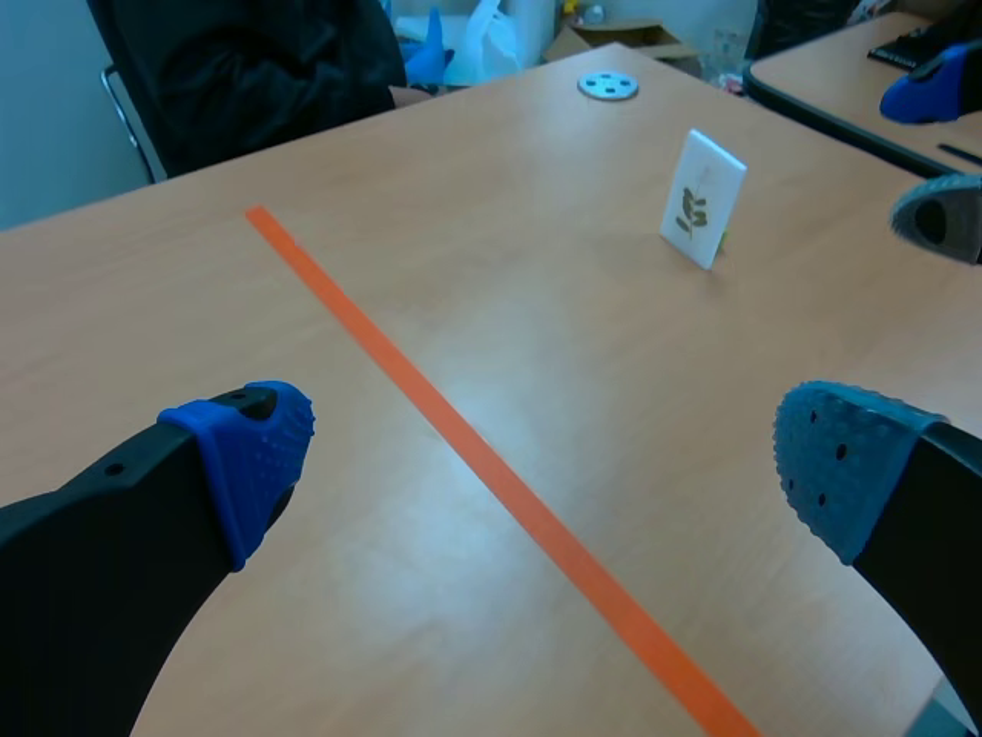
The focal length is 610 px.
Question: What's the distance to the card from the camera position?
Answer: 47.2 cm

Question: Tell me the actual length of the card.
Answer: 8.8 cm

